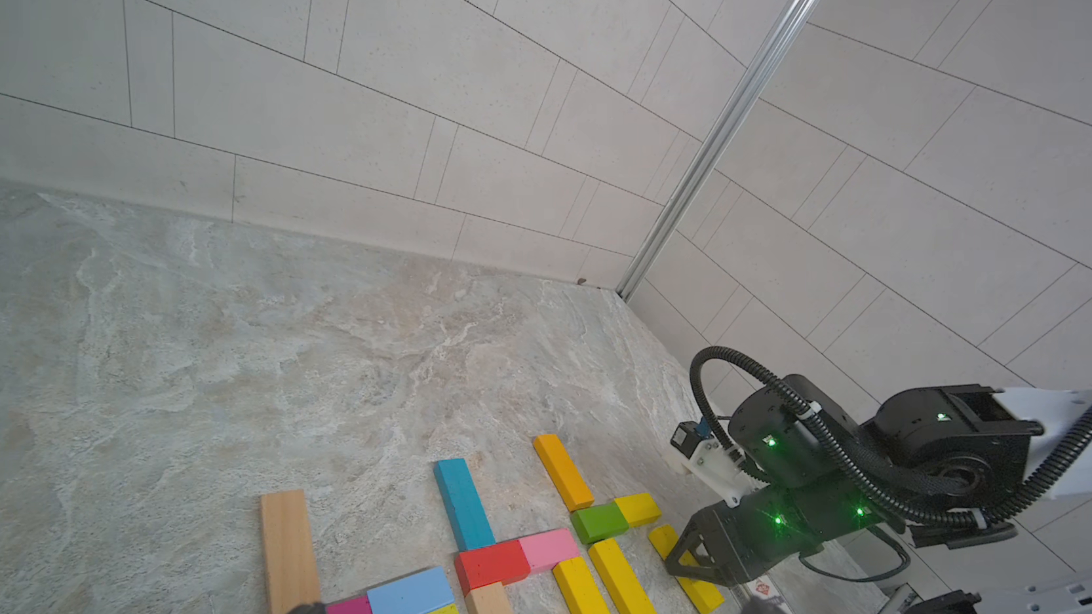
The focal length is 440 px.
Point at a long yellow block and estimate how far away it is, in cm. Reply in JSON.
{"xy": [586, 605], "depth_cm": 38.7}
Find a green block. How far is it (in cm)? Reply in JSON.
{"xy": [600, 523], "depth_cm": 45.9}
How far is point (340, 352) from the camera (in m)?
0.469
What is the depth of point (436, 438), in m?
0.451
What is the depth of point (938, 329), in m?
0.644
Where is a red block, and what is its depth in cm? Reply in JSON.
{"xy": [491, 564], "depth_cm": 37.0}
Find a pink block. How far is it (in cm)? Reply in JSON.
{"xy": [548, 548], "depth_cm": 41.0}
